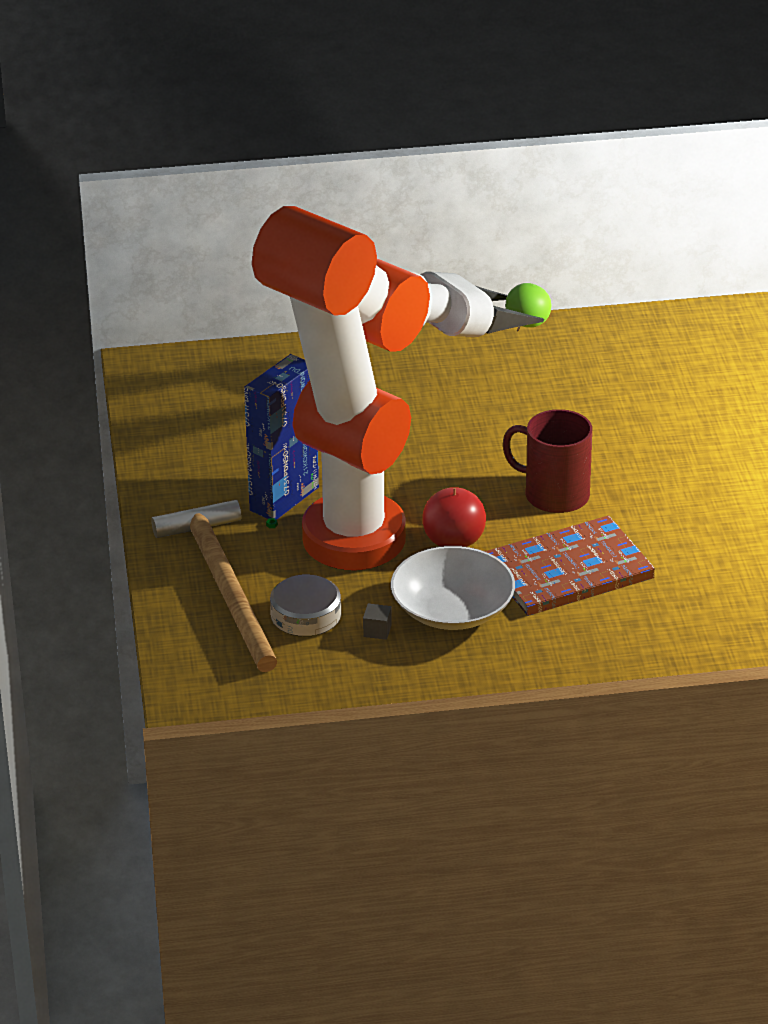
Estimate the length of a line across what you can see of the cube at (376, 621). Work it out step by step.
Physical size ≈ 3.8 cm
Edge pixels: (375, 637), (379, 605)
Size in pixels = √((379 − 375)² + (637 − 605)²) = 32 px
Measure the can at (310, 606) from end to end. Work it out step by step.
Physical size ≈ 8.4 cm
Edge pixels: (270, 606), (340, 606)
Size in pixels = 340 − 270 = 70 px
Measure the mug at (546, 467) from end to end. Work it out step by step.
Physical size ≈ 12.7 cm
Edge pixels: (545, 510), (548, 410)
Size in pixels = √((548 − 545)² + (510 − 410)²) = 100 px
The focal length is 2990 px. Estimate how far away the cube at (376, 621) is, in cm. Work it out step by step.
Distance = focal length × physical size / size in pixels = 2990 × 3.8 / 32 = 355.1 cm
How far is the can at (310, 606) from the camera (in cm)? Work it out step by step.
Distance = focal length × physical size / size in pixels = 2990 × 8.4 / 70 = 358.8 cm
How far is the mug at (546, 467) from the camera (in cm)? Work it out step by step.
Distance = focal length × physical size / size in pixels = 2990 × 12.7 / 100 = 379.7 cm
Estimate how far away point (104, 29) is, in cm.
657.1
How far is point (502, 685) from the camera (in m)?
3.520
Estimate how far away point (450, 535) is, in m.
3.690
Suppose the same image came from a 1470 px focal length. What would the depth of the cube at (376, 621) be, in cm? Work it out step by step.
Distance = focal length × physical size / size in pixels = 1470 × 3.8 / 32 = 174.6 cm
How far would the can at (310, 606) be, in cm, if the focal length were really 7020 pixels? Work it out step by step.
Distance = focal length × physical size / size in pixels = 7020 × 8.4 / 70 = 842.4 cm
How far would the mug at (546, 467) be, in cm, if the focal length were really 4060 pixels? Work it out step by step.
Distance = focal length × physical size / size in pixels = 4060 × 12.7 / 100 = 515.6 cm
